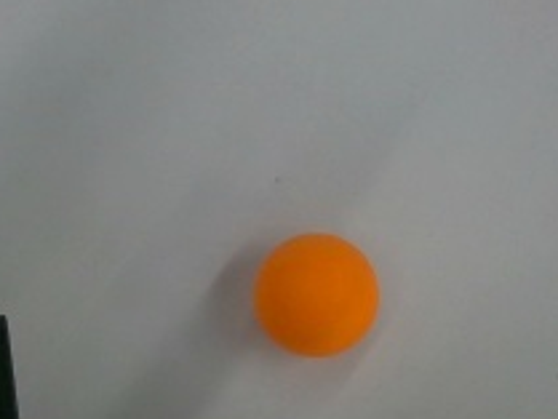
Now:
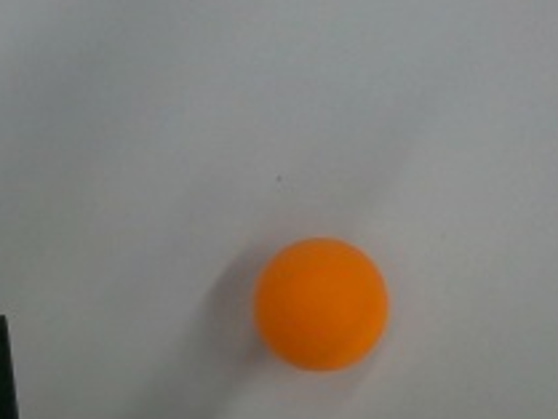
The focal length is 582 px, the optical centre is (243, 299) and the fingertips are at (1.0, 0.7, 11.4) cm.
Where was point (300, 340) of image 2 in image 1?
[295, 329]
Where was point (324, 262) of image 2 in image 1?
[319, 255]
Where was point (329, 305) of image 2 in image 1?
[323, 294]
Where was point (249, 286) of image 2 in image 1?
[248, 279]
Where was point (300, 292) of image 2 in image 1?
[296, 283]
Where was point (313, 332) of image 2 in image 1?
[308, 321]
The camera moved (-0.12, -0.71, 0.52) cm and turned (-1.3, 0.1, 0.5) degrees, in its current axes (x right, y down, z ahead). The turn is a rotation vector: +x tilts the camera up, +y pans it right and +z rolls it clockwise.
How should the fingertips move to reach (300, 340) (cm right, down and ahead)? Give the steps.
Match in image 1: (295, 329)
Lens distortion: small
Without the rotation = (295, 329) rotated by (1.3, -0.1, -0.5) degrees = (294, 315)
Shift in y = 315 - 340 = -25 px
Pixels from centre = 315 - 299 = 16 px
Depth = (focal length * move down - pixels from centre * move ahead) / shift = (582 * (-0.71) - 16 * 0.52) / (-25) = (-413.22 - 8.32) / (-25) = -421.54 / (-25) = 16.9 cm
Right of the camera = (x - centre x) * depth / focal length = (300 - 243) * 16.9 / 582 = 1.7 cm
Down from the camera = (y - centre y) * depth / focal length = (340 - 299) * 16.9 / 582 = 1.2 cm
From the fingertips = (right, down, depth) - fingertips = (1.7, 1.2, 16.9) - (1.0, 0.7, 11.4) = (0.7, 0.5, 5.5) cm
If I closed now, would that point be between the fingertips? no
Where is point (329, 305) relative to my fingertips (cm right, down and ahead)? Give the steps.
Match in image 1: (323, 294)
Lens distortion: small
Without the rotation = (323, 294) rotated by (1.3, -0.1, -0.5) degrees = (322, 280)
Shift in y = 280 - 305 = -25 px
Pixels from centre = 280 - 299 = -19 px
Depth = (focal length * move down - pixels from centre * move ahead) / shift = (582 * (-0.71) - (-19) * 0.52) / (-25) = (-413.22 - (-9.88)) / (-25) = -403.34 / (-25) = 16.1 cm
Right of the camera = (x - centre x) * depth / focal length = (329 - 243) * 16.1 / 582 = 2.4 cm
Down from the camera = (y - centre y) * depth / focal length = (305 - 299) * 16.1 / 582 = 0.2 cm
From the fingertips = (right, down, depth) - fingertips = (2.4, 0.2, 16.1) - (1.0, 0.7, 11.4) = (1.4, -0.5, 4.7) cm
If I closed now, would that point be between the fingertips? no
